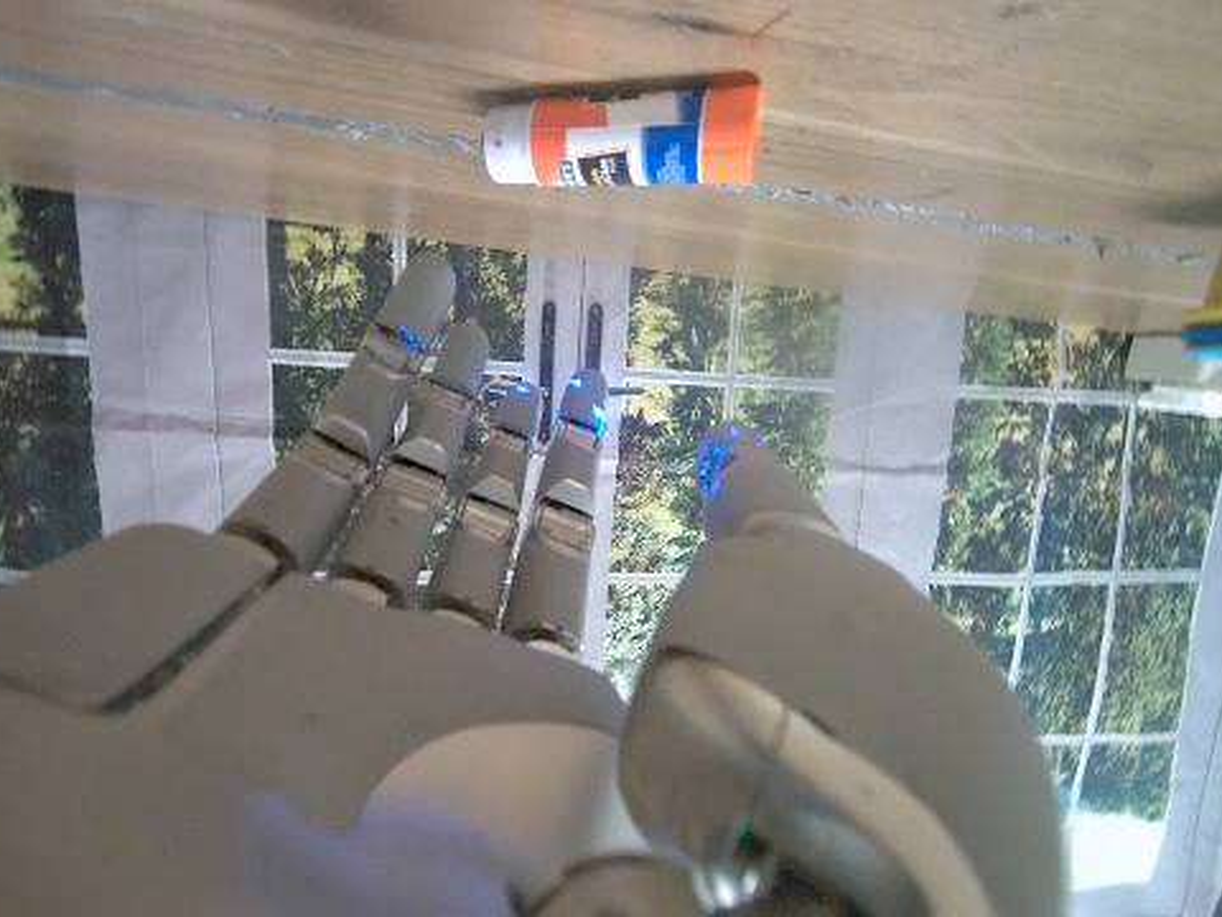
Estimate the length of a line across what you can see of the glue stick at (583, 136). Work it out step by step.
True size ≈ 10.1 cm
Opposite edges: (484, 139), (756, 132)
Apparent size = √((756 − 484)² + (139 − 132)²) = 272 px
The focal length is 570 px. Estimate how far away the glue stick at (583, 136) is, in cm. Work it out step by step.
Depth = focal length × true size / apparent size = 570 × 10.1 / 272 = 21.2 cm
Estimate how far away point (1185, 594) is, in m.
0.731
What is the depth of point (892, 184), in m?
0.272
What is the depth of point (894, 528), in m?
0.652
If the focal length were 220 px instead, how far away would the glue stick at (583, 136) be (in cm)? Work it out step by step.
Depth = focal length × true size / apparent size = 220 × 10.1 / 272 = 8.2 cm
